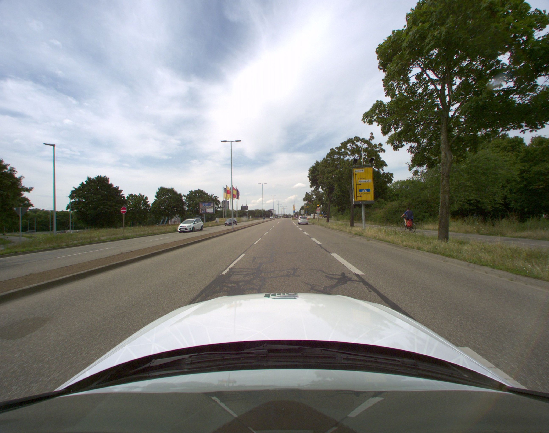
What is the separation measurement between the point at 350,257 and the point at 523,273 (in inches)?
165

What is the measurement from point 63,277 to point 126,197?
7830 cm

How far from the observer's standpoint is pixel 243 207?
7879 centimetres

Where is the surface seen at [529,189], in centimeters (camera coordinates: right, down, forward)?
(2639, -270, 2158)

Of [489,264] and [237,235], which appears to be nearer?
[489,264]

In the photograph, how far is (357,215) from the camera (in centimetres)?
3623

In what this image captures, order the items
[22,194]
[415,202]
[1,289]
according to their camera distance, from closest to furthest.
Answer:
[1,289] → [415,202] → [22,194]

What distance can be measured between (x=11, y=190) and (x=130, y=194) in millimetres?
48731

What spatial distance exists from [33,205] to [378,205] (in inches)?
2573

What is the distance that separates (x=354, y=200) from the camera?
57.3 ft

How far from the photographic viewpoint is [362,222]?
102 ft

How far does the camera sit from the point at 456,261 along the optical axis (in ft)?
20.8

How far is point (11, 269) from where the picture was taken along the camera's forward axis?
737 cm

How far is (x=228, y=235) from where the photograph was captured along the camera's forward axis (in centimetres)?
1744

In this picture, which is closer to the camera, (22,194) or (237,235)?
(237,235)

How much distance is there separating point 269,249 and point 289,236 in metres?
6.32

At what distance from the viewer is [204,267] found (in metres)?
6.34

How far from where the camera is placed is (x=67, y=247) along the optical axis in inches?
536

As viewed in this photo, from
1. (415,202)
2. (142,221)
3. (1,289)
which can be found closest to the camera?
(1,289)

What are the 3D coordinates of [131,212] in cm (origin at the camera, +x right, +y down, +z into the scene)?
(-4718, -77, 6618)

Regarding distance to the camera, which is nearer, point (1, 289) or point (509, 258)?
point (1, 289)

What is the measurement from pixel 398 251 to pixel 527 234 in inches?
292

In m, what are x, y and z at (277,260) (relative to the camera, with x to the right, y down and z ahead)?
(-0.04, 1.57, 7.21)
